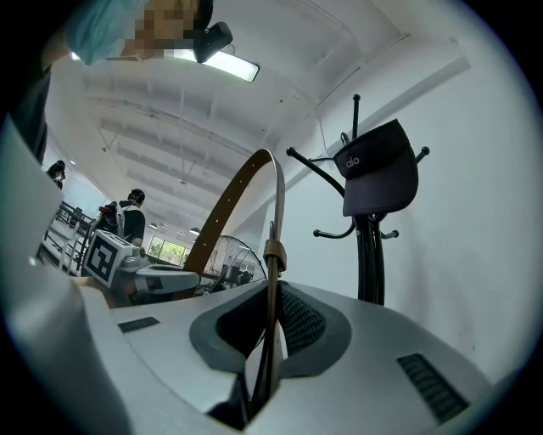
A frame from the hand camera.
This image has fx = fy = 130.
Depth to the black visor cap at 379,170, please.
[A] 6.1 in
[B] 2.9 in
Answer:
A
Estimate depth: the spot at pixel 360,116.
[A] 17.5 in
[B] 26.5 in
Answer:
B
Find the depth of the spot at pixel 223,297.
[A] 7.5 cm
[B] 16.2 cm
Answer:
A
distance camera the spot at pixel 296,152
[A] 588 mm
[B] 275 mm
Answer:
B
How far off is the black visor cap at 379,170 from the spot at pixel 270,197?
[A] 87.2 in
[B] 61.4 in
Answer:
B
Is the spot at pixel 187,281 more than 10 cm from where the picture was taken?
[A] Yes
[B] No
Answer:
A
